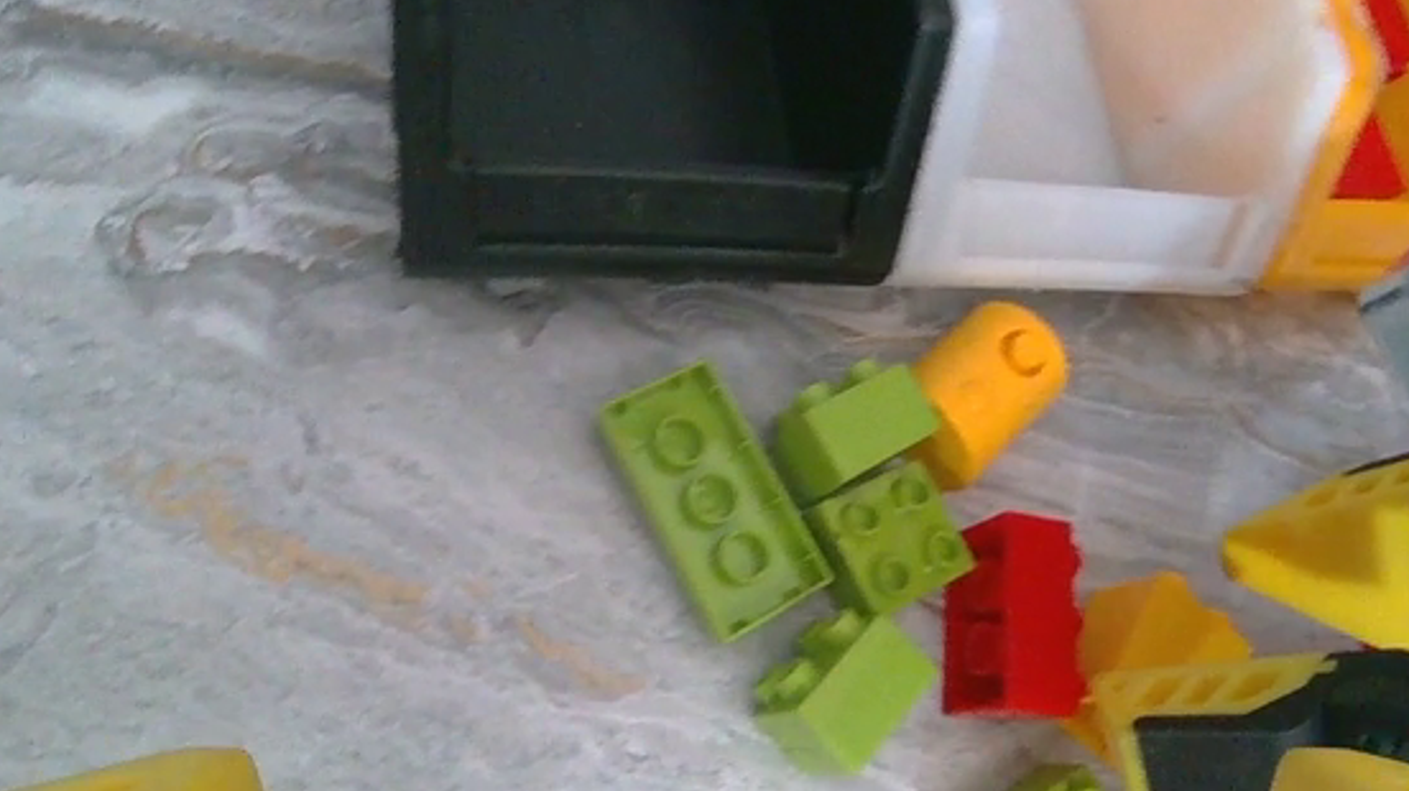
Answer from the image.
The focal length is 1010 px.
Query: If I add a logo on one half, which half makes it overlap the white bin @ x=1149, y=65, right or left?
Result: right
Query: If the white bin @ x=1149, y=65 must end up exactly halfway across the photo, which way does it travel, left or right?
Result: left
